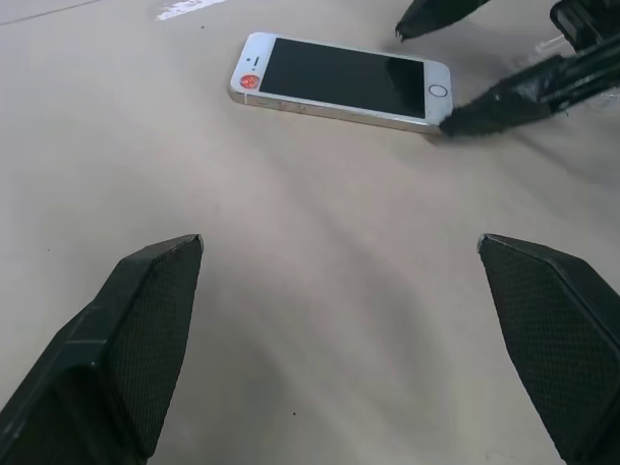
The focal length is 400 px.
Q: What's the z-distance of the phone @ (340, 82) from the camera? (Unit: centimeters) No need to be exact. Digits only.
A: 22
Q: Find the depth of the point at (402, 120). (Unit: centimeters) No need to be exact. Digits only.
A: 21
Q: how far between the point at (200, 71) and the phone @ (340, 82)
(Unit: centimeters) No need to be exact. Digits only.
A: 8
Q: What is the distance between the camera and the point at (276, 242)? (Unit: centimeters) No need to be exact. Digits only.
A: 17
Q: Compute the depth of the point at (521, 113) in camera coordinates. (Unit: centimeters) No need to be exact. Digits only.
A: 18
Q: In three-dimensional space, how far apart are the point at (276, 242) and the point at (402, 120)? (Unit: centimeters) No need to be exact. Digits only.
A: 10
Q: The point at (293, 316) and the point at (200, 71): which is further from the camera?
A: point at (200, 71)
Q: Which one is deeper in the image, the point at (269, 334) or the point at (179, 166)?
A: point at (179, 166)
